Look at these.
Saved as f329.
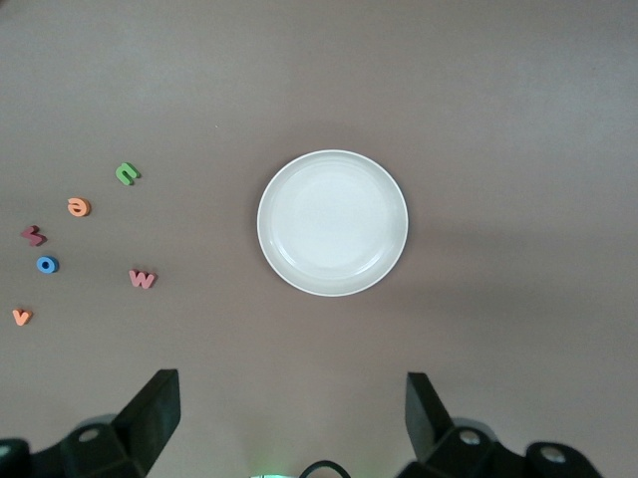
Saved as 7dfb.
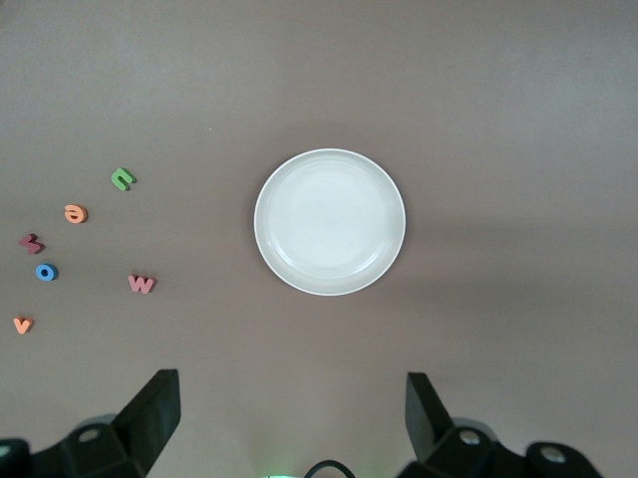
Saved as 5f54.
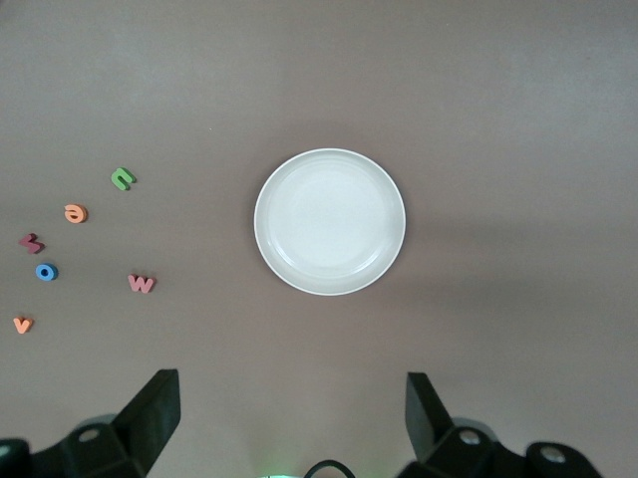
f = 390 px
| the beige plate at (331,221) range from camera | 52.6 cm. |
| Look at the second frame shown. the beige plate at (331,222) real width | 19.9 cm. |
